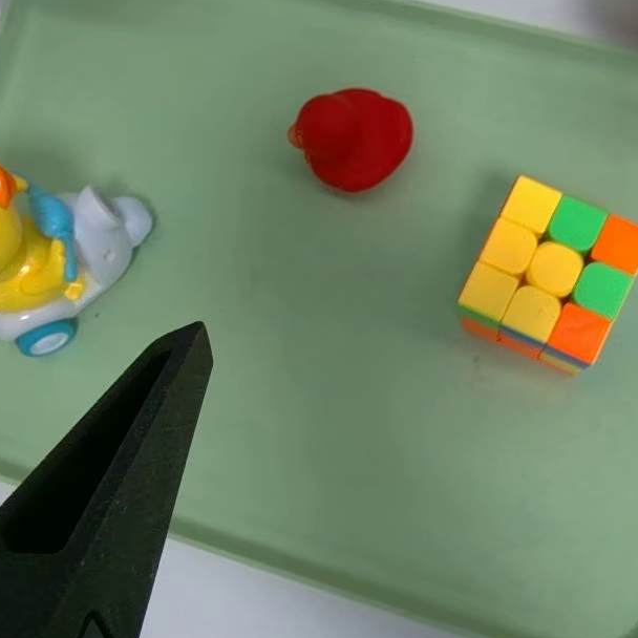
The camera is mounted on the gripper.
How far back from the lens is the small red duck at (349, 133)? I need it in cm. 28.7 cm
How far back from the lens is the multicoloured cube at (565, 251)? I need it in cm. 25.1 cm
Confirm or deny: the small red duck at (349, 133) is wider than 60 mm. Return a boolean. false
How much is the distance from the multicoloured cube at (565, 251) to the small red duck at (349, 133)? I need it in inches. 4.2 in
